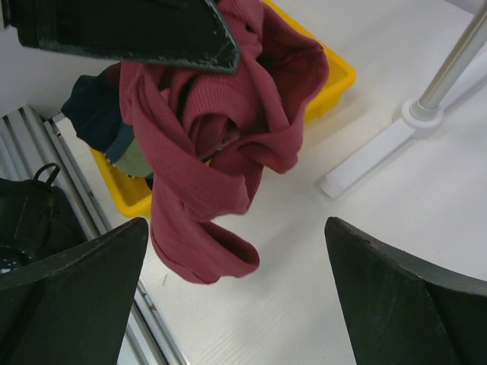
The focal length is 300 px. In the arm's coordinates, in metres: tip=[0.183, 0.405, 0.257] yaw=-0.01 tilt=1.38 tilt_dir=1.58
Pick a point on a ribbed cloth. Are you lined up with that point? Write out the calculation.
Ribbed cloth: pixel (183, 112)
Spot straight below the gripper: (247, 263)
Offset right in the image ~ -0.023 m
Offset up in the image ~ 0.049 m
Image right, in the arm's axes = (cos(yaw), sin(yaw)) = (cos(-0.01), sin(-0.01)) = (1.000, -0.010)
Image up, in the arm's axes = (-sin(yaw), cos(yaw)) = (0.010, 1.000)
Move = offset right * image right + offset up * image up = -0.023 * (1.000, -0.010) + 0.049 * (0.010, 1.000) = (-0.023, 0.049) m
Goal = tip + move = (0.183, 0.405) + (-0.023, 0.049) = (0.160, 0.454) m
Distance to move = sqrt((-0.023)**2 + 0.049**2) = 0.054 m
Lined up (within 0.02 m)? 0.054 >= 0.02, so no
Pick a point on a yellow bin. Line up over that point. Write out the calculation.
Yellow bin: pixel (131, 193)
Spot straight below the gripper: (247, 263)
Offset right in the image ~ -0.166 m
Offset up in the image ~ 0.130 m
Image right, in the arm's axes = (cos(yaw), sin(yaw)) = (cos(-0.01), sin(-0.01)) = (1.000, -0.010)
Image up, in the arm's axes = (-sin(yaw), cos(yaw)) = (0.010, 1.000)
Move = offset right * image right + offset up * image up = -0.166 * (1.000, -0.010) + 0.130 * (0.010, 1.000) = (-0.165, 0.132) m
Goal = tip + move = (0.183, 0.405) + (-0.165, 0.132) = (0.018, 0.537) m
Distance to move = sqrt((-0.165)**2 + 0.132**2) = 0.211 m
Lined up before the move (within 0.02 m)? 0.211 >= 0.02, so no
